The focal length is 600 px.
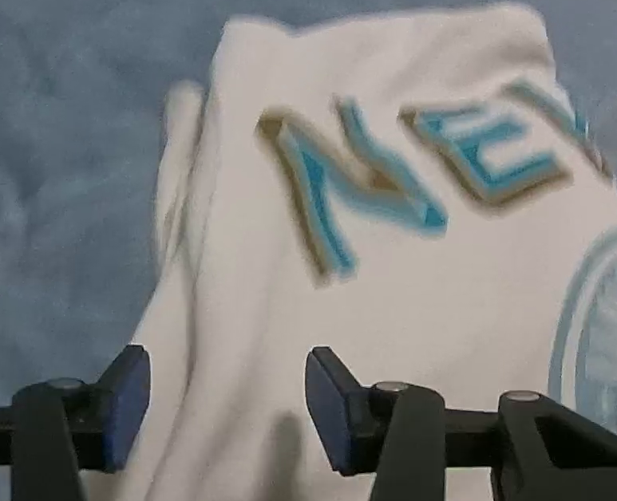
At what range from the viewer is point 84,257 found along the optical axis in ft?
0.71

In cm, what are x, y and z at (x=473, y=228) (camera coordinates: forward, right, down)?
(23.0, 6.6, -0.8)

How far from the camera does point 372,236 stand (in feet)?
0.72

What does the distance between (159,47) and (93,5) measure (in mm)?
64

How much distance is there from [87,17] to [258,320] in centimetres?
24.7

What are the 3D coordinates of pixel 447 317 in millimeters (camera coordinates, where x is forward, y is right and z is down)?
(199, 48, 23)

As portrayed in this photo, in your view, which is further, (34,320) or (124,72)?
(124,72)

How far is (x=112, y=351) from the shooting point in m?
0.20

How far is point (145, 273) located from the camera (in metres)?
0.22

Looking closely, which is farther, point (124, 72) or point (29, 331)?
point (124, 72)

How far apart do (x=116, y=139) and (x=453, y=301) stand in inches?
6.58

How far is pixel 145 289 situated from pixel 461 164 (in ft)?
0.47

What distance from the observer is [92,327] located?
19.9 cm

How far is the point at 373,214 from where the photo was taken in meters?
0.23

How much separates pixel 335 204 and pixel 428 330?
6.1 centimetres

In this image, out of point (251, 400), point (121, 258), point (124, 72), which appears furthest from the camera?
point (124, 72)

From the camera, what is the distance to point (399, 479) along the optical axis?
2.95 inches

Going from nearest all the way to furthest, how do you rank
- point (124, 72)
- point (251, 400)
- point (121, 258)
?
point (251, 400)
point (121, 258)
point (124, 72)

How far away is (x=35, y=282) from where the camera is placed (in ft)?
0.66

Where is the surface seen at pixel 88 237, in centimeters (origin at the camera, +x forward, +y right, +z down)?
(22.2, -8.6, -0.5)

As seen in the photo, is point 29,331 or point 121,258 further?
point 121,258

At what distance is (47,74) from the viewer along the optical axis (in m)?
0.28
